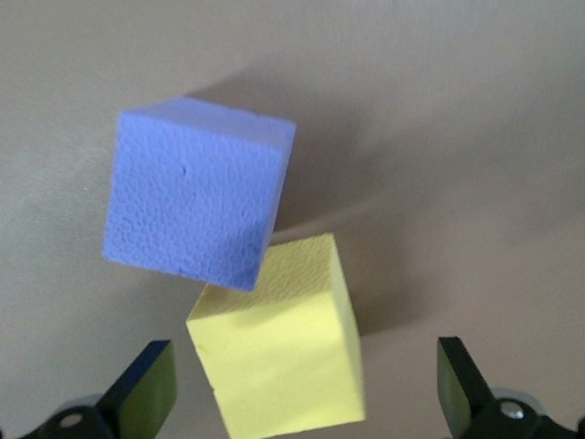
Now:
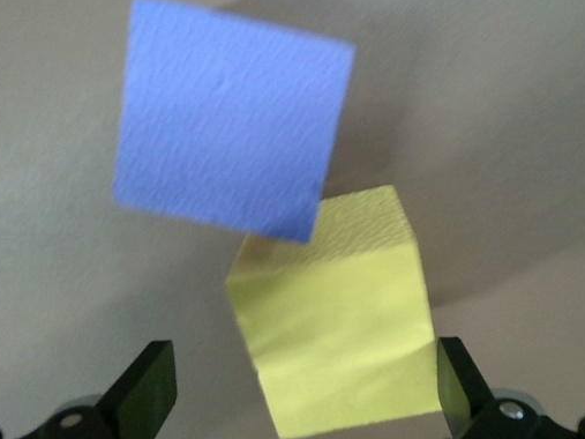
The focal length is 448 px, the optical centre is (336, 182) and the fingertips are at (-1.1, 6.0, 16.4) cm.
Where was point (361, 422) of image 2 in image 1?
[297, 429]
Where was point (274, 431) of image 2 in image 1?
[228, 436]
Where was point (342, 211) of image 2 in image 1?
[287, 258]
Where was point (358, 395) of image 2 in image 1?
[294, 409]
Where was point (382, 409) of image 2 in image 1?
[313, 420]
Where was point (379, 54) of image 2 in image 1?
[322, 129]
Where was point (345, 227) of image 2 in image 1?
[285, 273]
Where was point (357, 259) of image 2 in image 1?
[288, 303]
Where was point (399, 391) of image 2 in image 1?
[326, 405]
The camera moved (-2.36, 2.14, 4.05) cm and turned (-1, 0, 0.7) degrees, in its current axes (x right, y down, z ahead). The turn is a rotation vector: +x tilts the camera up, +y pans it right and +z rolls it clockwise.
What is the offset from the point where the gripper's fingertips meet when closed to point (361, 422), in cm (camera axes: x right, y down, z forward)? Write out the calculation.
Match in image 1: (297, 429)
Lens distortion: small
Corrected for the turn = (297, 429) rotated by (1, 0, -0.7) degrees = (300, 419)
Disparity in x = 300 - 361 = -61 px
Pixels from centre = 300 - 336 = -36 px
Depth = (focal length × move right - pixels from centre × move ahead) / disparity = (448 × (-2.36) - (-36) × 4.05) / (-61) = (-1057.28 - (-145.8)) / (-61) = -911.48 / (-61) = 14.9 cm
Right of the camera = (x - centre x) × depth / focal length = (361 - 336) × 14.9 / 448 = 0.8 cm
Down from the camera = (y - centre y) × depth / focal length = (422 - 182) × 14.9 / 448 = 8.0 cm
From the fingertips = (right, down, depth) - fingertips = (0.8, 8.0, 14.9) - (-1.1, 6.0, 16.4) = (1.9, 2.0, -1.5) cm
Would the fingertips close on that exact spot? no
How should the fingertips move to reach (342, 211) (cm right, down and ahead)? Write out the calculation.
Match in image 1: (287, 258)
Lens distortion: small
Corrected for the turn = (287, 258) rotated by (1, 0, -0.7) degrees = (288, 251)
Disparity in x = 288 - 342 = -54 px
Pixels from centre = 288 - 336 = -48 px
Depth = (focal length × move right - pixels from centre × move ahead) / disparity = (448 × (-2.36) - (-48) × 4.05) / (-54) = (-1057.28 - (-194.4)) / (-54) = -862.88 / (-54) = 16.0 cm
Right of the camera = (x - centre x) × depth / focal length = (342 - 336) × 16.0 / 448 = 0.2 cm
Down from the camera = (y - centre y) × depth / focal length = (211 - 182) × 16.0 / 448 = 1.0 cm
From the fingertips = (right, down, depth) - fingertips = (0.2, 1.0, 16.0) - (-1.1, 6.0, 16.4) = (1.3, -5.0, -0.4) cm
Would the fingertips close on that exact spot? no
